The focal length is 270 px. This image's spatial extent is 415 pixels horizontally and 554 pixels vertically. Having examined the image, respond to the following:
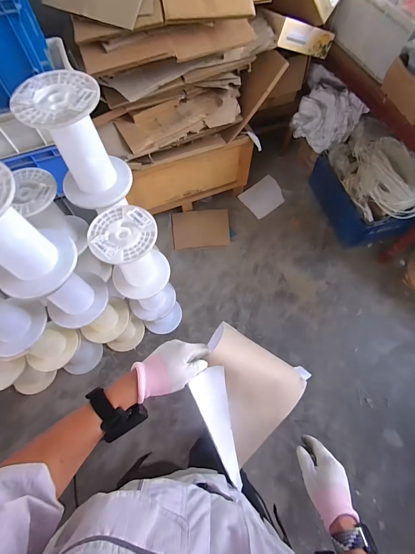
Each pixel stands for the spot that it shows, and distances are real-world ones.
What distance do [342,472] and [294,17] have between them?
1.703 m

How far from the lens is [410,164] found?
1.536m

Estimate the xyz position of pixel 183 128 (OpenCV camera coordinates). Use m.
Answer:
(-0.117, -0.733, 1.352)

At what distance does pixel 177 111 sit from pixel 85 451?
57.06 inches

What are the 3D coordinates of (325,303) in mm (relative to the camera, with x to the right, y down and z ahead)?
(711, 160, 1656)

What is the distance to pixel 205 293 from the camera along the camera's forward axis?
1656mm

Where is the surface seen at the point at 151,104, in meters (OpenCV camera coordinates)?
(-0.268, -0.818, 1.304)

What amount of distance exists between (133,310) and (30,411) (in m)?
0.757

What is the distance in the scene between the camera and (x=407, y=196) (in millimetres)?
1574

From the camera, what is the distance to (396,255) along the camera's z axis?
1.734 m

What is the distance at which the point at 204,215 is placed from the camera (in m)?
1.907

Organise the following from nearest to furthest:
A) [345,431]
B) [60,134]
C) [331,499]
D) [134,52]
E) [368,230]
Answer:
[331,499] → [60,134] → [134,52] → [345,431] → [368,230]

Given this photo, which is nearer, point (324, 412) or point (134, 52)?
point (134, 52)

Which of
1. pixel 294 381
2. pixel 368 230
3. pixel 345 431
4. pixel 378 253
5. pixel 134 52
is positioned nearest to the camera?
pixel 294 381

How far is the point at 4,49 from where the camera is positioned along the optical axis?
0.742 metres

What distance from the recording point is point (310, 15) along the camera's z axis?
1.240m

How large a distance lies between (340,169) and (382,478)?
1706 mm

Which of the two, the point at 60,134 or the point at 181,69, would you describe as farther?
the point at 181,69

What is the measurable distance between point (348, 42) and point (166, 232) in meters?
1.437

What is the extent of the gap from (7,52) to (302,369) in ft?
3.783

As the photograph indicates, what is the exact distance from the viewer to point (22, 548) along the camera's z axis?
273 millimetres

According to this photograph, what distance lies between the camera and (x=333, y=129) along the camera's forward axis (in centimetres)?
172.6

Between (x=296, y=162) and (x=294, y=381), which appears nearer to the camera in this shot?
(x=294, y=381)
